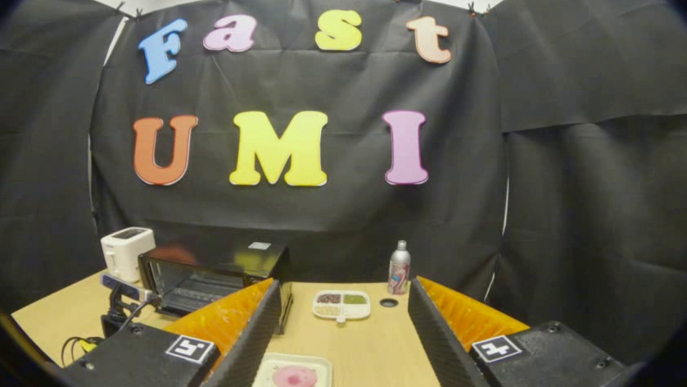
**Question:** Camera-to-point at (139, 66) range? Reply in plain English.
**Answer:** In this image, the depth of the point at (139, 66) is roughly 80.0 centimeters.

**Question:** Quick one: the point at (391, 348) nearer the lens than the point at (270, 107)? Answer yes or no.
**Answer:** Yes.

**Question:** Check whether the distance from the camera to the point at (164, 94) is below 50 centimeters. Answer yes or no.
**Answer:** No.

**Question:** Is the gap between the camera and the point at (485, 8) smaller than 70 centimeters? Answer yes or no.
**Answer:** No.

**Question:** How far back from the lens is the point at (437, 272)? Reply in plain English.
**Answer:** In this image, the depth of the point at (437, 272) is roughly 94.3 centimeters.

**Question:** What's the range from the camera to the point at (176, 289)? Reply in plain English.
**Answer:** The camera is separated from the point at (176, 289) by 58.5 centimeters.

